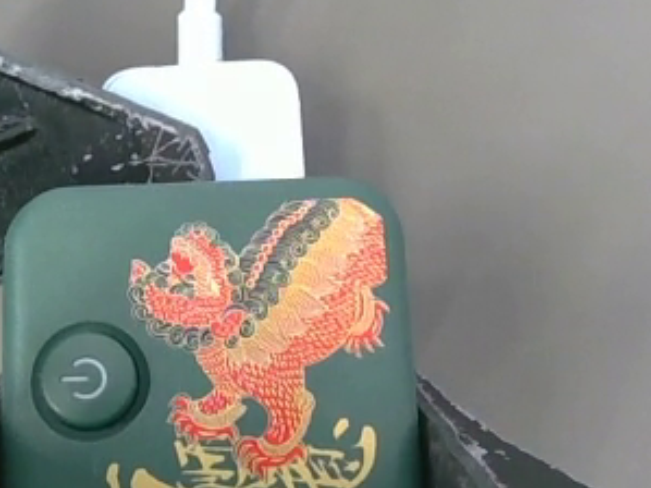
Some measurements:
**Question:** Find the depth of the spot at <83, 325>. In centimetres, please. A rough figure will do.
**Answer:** approx. 11 cm

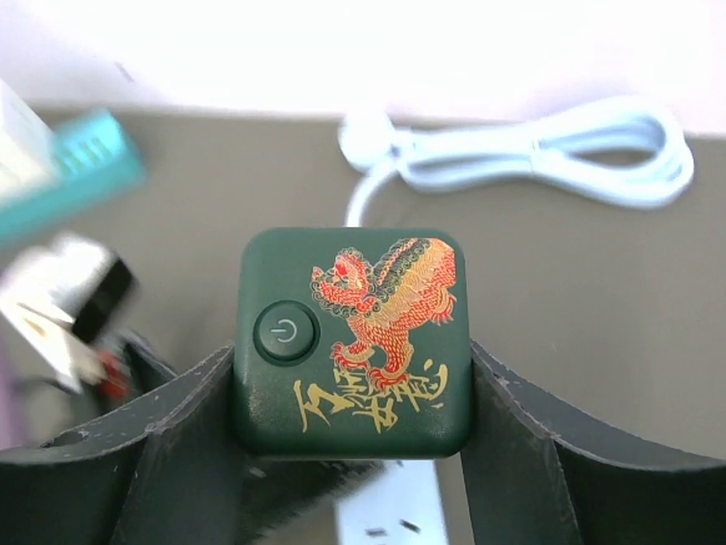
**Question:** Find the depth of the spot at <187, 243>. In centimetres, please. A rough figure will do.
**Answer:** approx. 35 cm

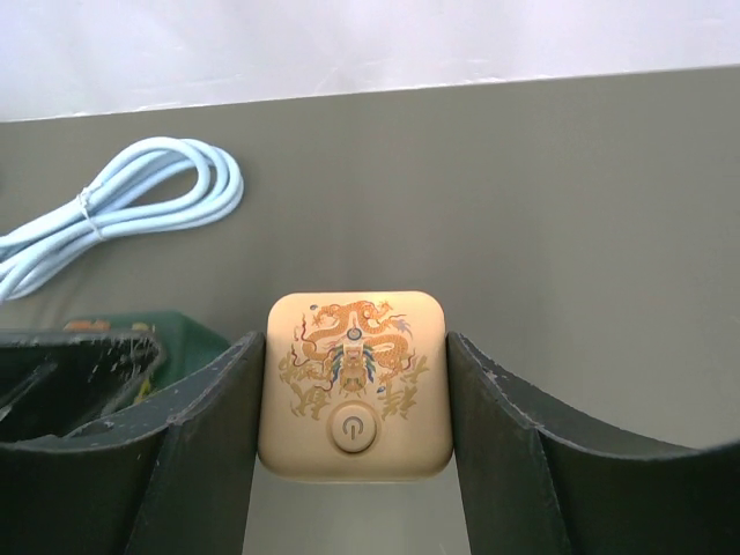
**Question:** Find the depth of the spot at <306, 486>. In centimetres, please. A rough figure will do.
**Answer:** approx. 23 cm

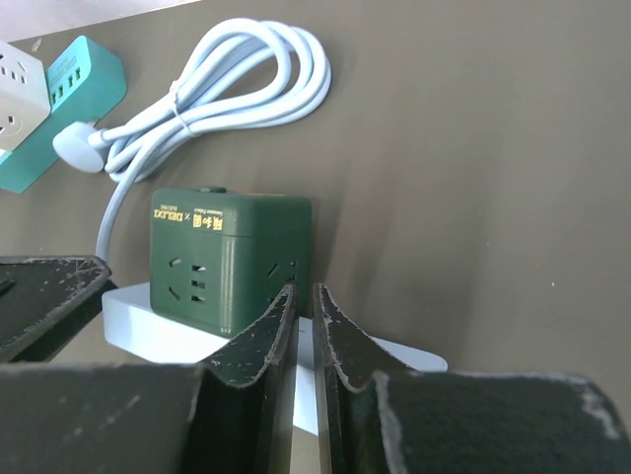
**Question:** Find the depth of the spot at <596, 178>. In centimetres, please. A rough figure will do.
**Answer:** approx. 15 cm

